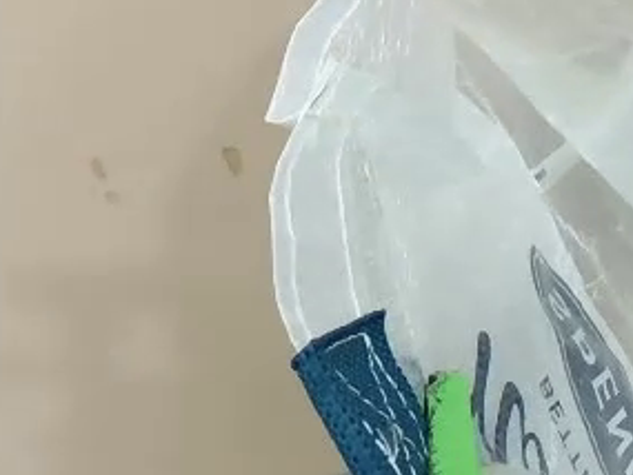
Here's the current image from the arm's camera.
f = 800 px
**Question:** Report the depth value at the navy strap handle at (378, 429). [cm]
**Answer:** 11.8

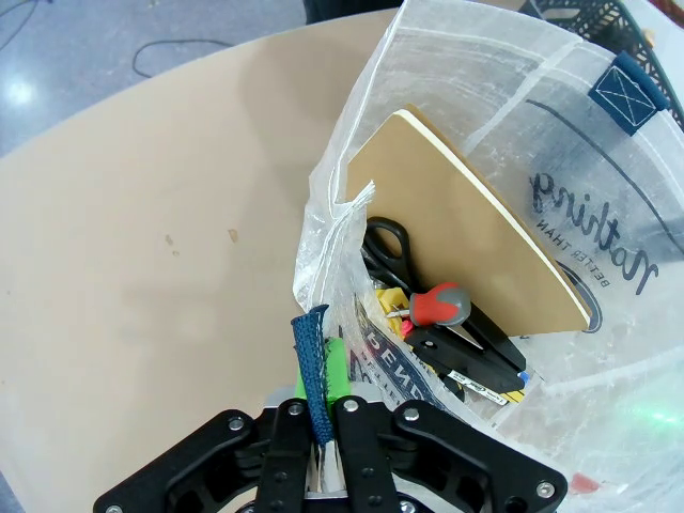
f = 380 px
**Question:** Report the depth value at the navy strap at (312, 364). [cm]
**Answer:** 11.4

